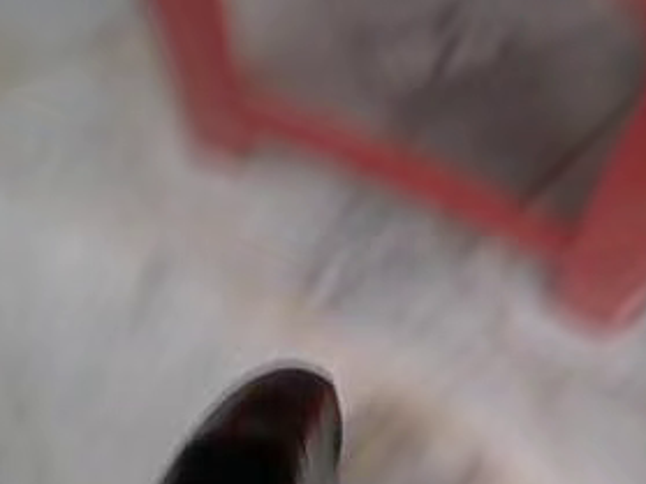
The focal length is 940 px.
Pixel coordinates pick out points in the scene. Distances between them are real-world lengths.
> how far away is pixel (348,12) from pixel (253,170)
0.130 meters
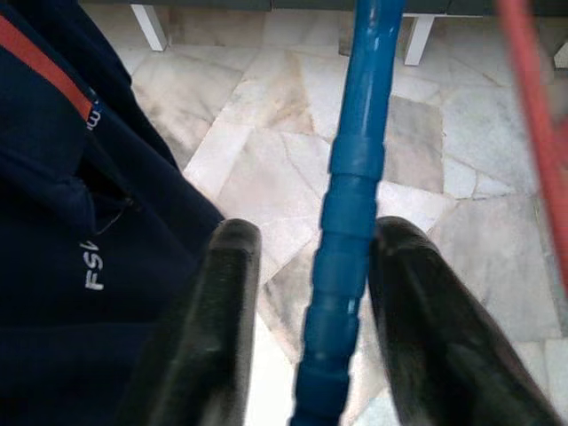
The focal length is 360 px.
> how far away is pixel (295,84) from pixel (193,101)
0.284 meters
